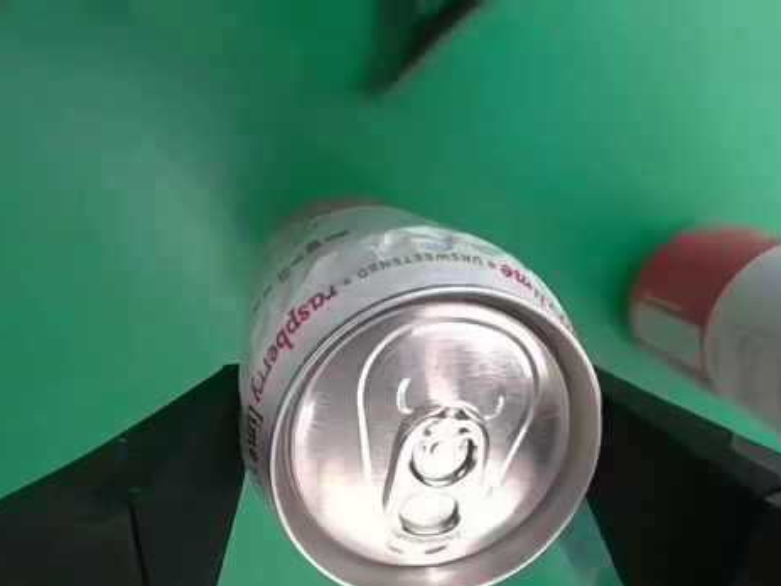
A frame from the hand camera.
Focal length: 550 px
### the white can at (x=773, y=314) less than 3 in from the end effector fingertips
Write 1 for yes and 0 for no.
0

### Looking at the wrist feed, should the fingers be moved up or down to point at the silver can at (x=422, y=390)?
Up.

